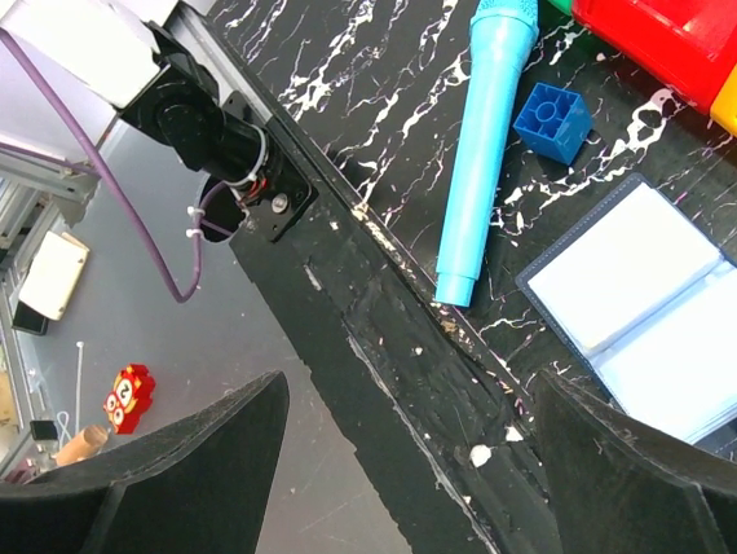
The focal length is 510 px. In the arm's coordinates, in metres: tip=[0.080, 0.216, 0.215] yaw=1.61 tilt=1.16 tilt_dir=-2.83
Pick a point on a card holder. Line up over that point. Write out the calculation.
Card holder: pixel (682, 337)
Where the gripper would land: (584, 407)
Gap right in the picture: about 0.060 m
Gap up in the picture: about 0.038 m
Picture right, in the arm's axes = (cos(yaw), sin(yaw)) = (cos(1.61), sin(1.61)) = (-0.039, 0.999)
Picture up, in the arm's axes = (-sin(yaw), cos(yaw)) = (-0.999, -0.039)
Move = gap right * picture right + gap up * picture up = 0.060 * (-0.039, 0.999) + 0.038 * (-0.999, -0.039) = (-0.040, 0.058) m
Goal = tip + move = (0.080, 0.216) + (-0.040, 0.058) = (0.040, 0.274) m
Length of the move = sqrt((-0.040)^2 + 0.058^2) = 0.070 m
Lined up already (within 0.02 m)? 0.070 >= 0.02, so no
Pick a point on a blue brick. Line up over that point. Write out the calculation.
Blue brick: pixel (552, 123)
Where the gripper would land: (584, 407)
Gap right in the picture: about 0.003 m
Gap up in the picture: about 0.176 m
Picture right, in the arm's axes = (cos(yaw), sin(yaw)) = (cos(1.61), sin(1.61)) = (-0.039, 0.999)
Picture up, in the arm's axes = (-sin(yaw), cos(yaw)) = (-0.999, -0.039)
Move = gap right * picture right + gap up * picture up = 0.003 * (-0.039, 0.999) + 0.176 * (-0.999, -0.039) = (-0.176, -0.004) m
Goal = tip + move = (0.080, 0.216) + (-0.176, -0.004) = (-0.096, 0.212) m
Length of the move = sqrt((-0.176)^2 + (-0.004)^2) = 0.176 m
Lined up already (within 0.02 m)? 0.176 >= 0.02, so no
